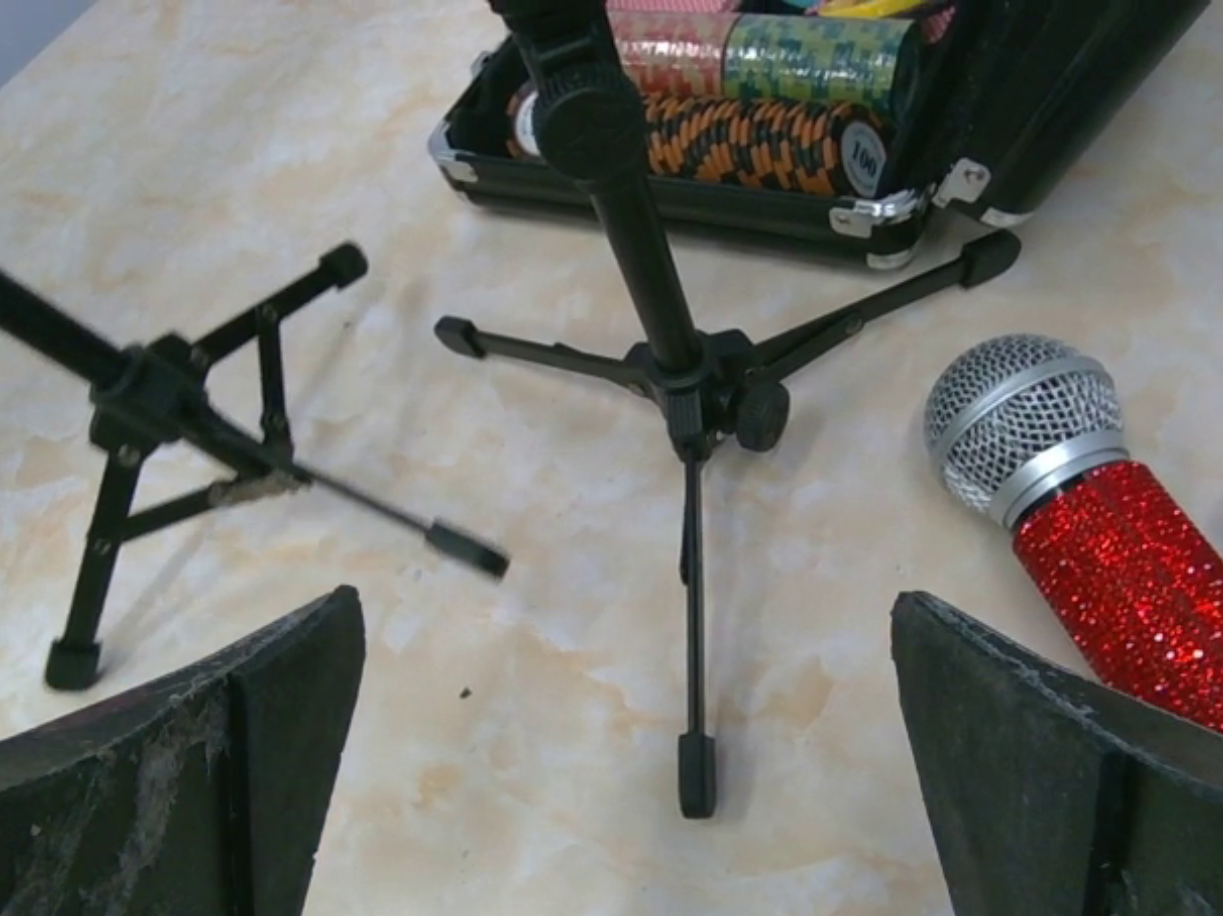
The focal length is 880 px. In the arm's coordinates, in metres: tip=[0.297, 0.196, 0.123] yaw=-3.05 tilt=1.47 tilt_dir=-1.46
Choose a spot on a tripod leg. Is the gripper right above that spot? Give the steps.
Tripod leg: pixel (695, 745)
Spot straight below the gripper: (739, 788)
Error right in the picture ≈ -0.009 m
Error up in the picture ≈ 0.008 m
Picture right, in the arm's axes = (cos(yaw), sin(yaw)) = (cos(-3.05), sin(-3.05)) = (-0.996, -0.091)
Picture up, in the arm's axes = (-sin(yaw), cos(yaw)) = (0.091, -0.996)
Move = error right × picture right + error up × picture up = -0.009 × (-0.996, -0.091) + 0.008 × (0.091, -0.996) = (0.010, -0.007) m
New position = tip + move = (0.297, 0.196) + (0.010, -0.007) = (0.307, 0.189) m
Length of the move = √(0.010² + (-0.007)²) = 0.012 m
Lined up (within 0.02 m)? 0.012 < 0.02, so yes
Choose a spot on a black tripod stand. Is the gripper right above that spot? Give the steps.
Black tripod stand: pixel (711, 378)
Spot straight below the gripper: (739, 788)
Error right in the picture ≈ 0.006 m, ignoring height (the point only appears left of the landing spot because of the viewpoint)
Error up in the picture ≈ 0.107 m
Picture right, in the arm's axes = (cos(yaw), sin(yaw)) = (cos(-3.05), sin(-3.05)) = (-0.996, -0.091)
Picture up, in the arm's axes = (-sin(yaw), cos(yaw)) = (0.091, -0.996)
Move = error right × picture right + error up × picture up = 0.006 × (-0.996, -0.091) + 0.107 × (0.091, -0.996) = (0.004, -0.107) m
New position = tip + move = (0.297, 0.196) + (0.004, -0.107) = (0.301, 0.089) m
Length of the move = √(0.004² + (-0.107)²) = 0.107 m
Lined up (within 0.02 m)? 0.107 ≥ 0.02, so no
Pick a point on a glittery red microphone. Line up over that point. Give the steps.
Glittery red microphone: pixel (1181, 644)
Spot straight below the gripper: (739, 788)
Error right in the picture ≈ 0.107 m
Error up in the picture ≈ 0.012 m
Picture right, in the arm's axes = (cos(yaw), sin(yaw)) = (cos(-3.05), sin(-3.05)) = (-0.996, -0.091)
Picture up, in the arm's axes = (-sin(yaw), cos(yaw)) = (0.091, -0.996)
Move = error right × picture right + error up × picture up = 0.107 × (-0.996, -0.091) + 0.012 × (0.091, -0.996) = (-0.105, -0.022) m
New position = tip + move = (0.297, 0.196) + (-0.105, -0.022) = (0.192, 0.174) m
Length of the move = √((-0.105)² + (-0.022)²) = 0.107 m
Lined up before the move (within 0.02 m)? 0.107 ≥ 0.02, so no
